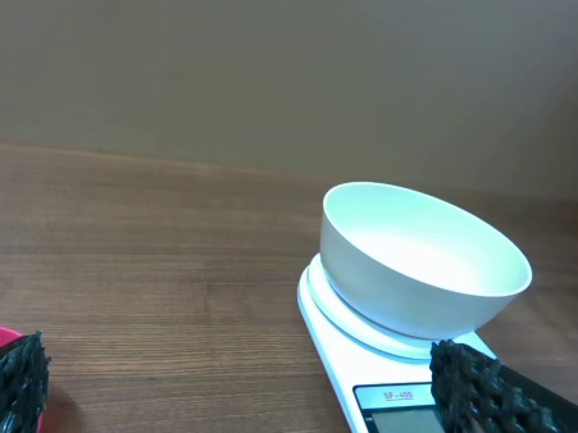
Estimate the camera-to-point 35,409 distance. 8.6 centimeters.
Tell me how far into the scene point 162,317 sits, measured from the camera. 32.9 centimeters.
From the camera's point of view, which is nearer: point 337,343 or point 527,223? Point 337,343.
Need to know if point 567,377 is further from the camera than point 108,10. No.
